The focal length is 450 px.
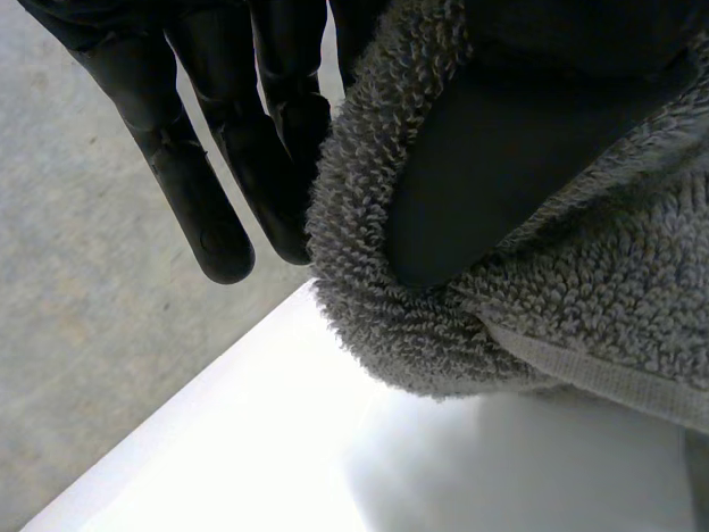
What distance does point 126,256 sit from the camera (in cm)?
57.8

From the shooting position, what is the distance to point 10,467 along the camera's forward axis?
0.551 m

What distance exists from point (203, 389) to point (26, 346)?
227 mm

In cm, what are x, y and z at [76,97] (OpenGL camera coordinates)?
(-34.2, 20.8, -54.4)

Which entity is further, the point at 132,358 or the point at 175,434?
the point at 132,358

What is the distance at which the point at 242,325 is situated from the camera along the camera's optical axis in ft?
2.089

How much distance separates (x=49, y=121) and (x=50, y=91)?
0.035m

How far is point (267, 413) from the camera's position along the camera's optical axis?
1.268ft

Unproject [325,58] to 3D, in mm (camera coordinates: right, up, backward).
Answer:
(-42, 301, -647)

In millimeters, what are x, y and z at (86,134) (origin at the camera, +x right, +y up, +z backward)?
(-333, 164, -551)

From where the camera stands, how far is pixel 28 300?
0.543 meters

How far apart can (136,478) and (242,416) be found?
146mm

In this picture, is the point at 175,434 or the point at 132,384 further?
the point at 132,384

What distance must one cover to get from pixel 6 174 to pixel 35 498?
0.409 metres

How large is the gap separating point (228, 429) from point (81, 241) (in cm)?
32.8

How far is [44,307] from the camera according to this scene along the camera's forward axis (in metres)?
0.550

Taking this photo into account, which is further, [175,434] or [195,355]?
[195,355]

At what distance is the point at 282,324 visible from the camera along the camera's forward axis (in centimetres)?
56.2

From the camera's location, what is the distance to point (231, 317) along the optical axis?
0.632 metres

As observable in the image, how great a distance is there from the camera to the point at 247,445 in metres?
0.362

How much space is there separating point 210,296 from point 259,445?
31.4 centimetres
